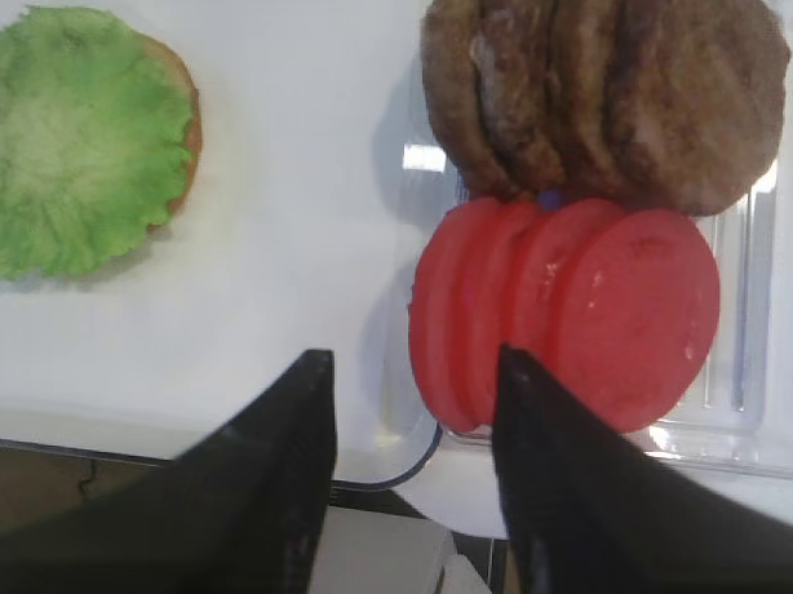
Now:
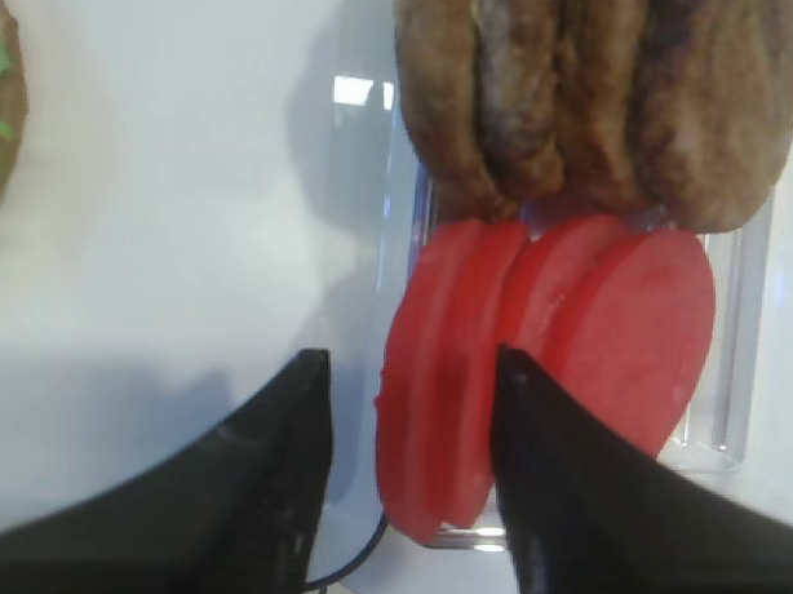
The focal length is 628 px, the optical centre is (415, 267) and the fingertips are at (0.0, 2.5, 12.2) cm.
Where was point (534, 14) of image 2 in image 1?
[510, 52]
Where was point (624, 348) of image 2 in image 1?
[623, 303]
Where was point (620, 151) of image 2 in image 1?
[600, 146]
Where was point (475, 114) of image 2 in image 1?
[480, 120]
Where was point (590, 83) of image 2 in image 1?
[570, 98]
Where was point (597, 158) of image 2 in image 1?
[583, 152]
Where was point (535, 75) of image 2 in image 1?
[516, 91]
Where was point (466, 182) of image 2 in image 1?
[481, 171]
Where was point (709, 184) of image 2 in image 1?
[677, 169]
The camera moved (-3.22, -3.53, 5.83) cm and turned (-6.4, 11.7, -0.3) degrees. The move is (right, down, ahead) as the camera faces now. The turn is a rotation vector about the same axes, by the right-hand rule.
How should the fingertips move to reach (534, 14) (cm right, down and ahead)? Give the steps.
In image 1: (510, 52)
Lens distortion: small
Without the rotation = (510, 52) rotated by (6.4, -11.7, 0.3) degrees = (384, -27)
Disparity in x = 384 − 534 = -150 px
Pixels from centre = 384 − 415 = -31 px
Depth = (focal length × move right − pixels from centre × move ahead) / disparity = (628 × (-3.22) − (-31) × 5.83) / (-150) = (-2022.16 − (-180.73)) / (-150) = -1841.43 / (-150) = 12.3 cm
Right of the camera = (x − centre x) × depth / focal length = (534 − 415) × 12.3 / 628 = 2.3 cm
Down from the camera = (y − centre y) × depth / focal length = (14 − 267) × 12.3 / 628 = -5.0 cm
From the fingertips = (right, down, depth) − fingertips = (2.3, -5.0, 12.3) − (0.0, 2.5, 12.2) = (2.3, -7.5, 0.1) cm
Between the fingers? no
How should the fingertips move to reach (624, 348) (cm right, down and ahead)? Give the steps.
In image 1: (623, 303)
Lens distortion: small
Without the rotation = (623, 303) rotated by (6.4, -11.7, 0.3) degrees = (488, 233)
Disparity in x = 488 − 624 = -136 px
Pixels from centre = 488 − 415 = 73 px
Depth = (focal length × move right − pixels from centre × move ahead) / disparity = (628 × (-3.22) − 73 × 5.83) / (-136) = (-2022.16 − 425.59) / (-136) = -2447.75 / (-136) = 18.0 cm
Right of the camera = (x − centre x) × depth / focal length = (624 − 415) × 18.0 / 628 = 6.0 cm
Down from the camera = (y − centre y) × depth / focal length = (348 − 267) × 18.0 / 628 = 2.3 cm
From the fingertips = (right, down, depth) − fingertips = (6.0, 2.3, 18.0) − (0.0, 2.5, 12.2) = (6.0, -0.2, 5.8) cm
Between the fingers? no
